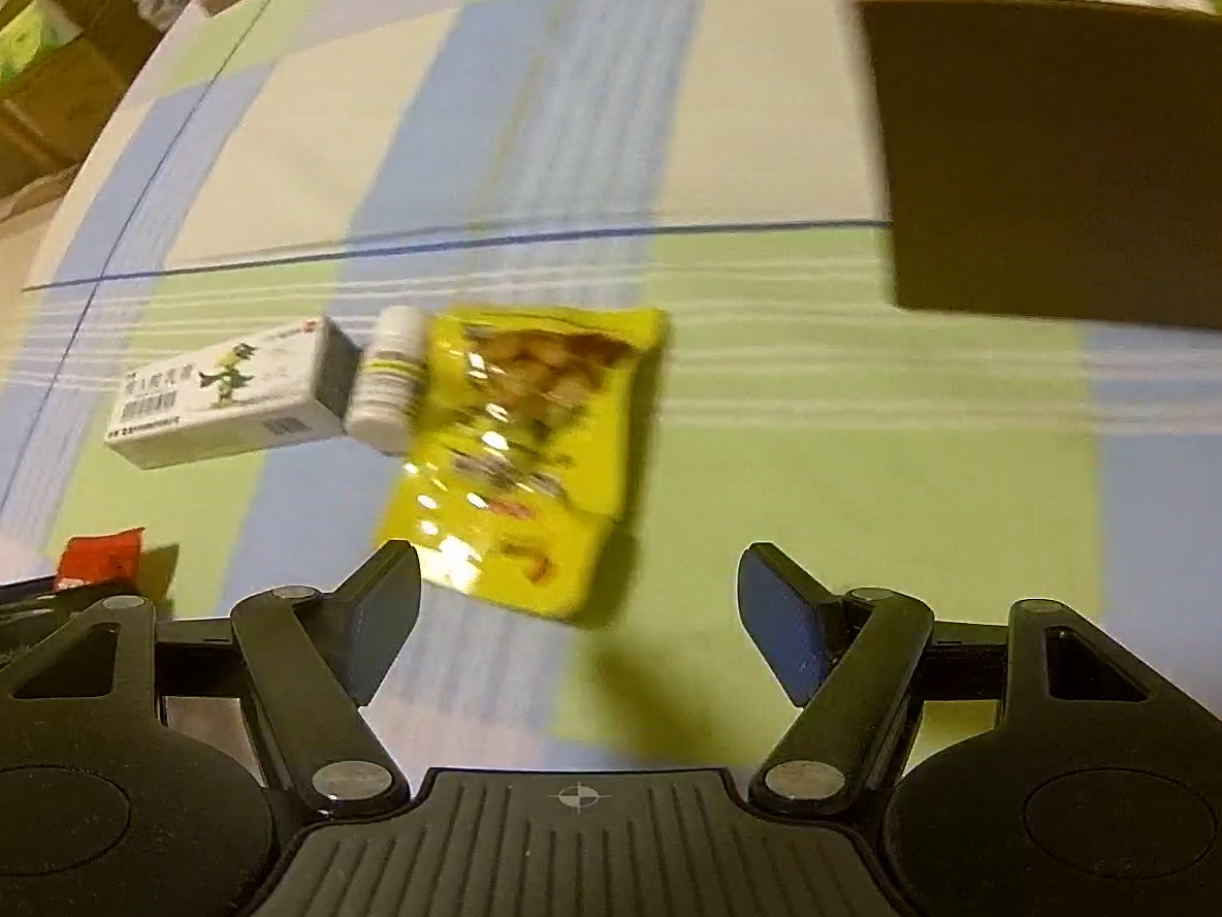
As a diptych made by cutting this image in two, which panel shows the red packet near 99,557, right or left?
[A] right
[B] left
B
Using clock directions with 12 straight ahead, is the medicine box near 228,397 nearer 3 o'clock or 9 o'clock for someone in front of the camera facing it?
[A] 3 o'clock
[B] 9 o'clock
A
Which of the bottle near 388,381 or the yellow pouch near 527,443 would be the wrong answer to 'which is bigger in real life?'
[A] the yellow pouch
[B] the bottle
B
